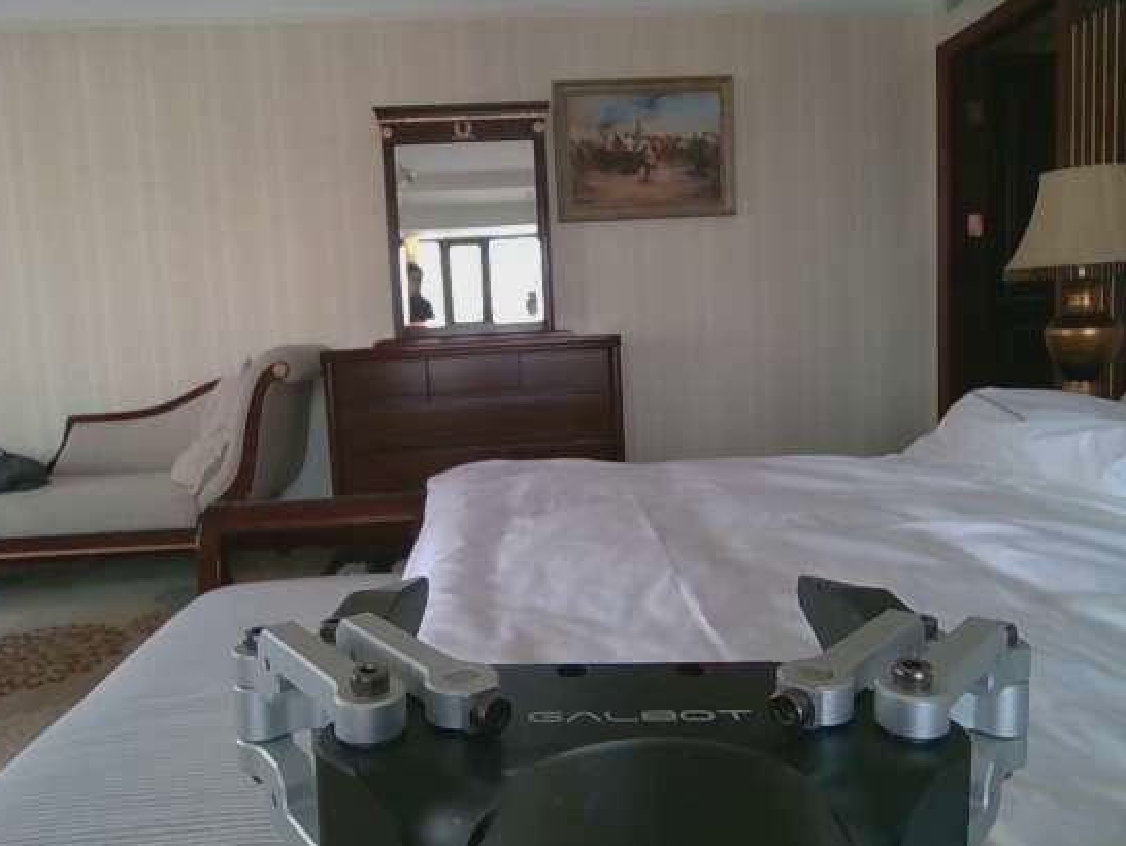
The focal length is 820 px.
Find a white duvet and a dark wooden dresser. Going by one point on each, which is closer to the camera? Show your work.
White duvet: at (551, 560), depth ≈ 105.3 cm
Dark wooden dresser: at (417, 407), depth ≈ 317.4 cm
Compare the depths: 105.3 < 317.4
Closer: white duvet
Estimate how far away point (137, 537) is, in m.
2.880
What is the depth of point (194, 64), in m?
3.416
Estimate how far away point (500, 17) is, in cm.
350.7
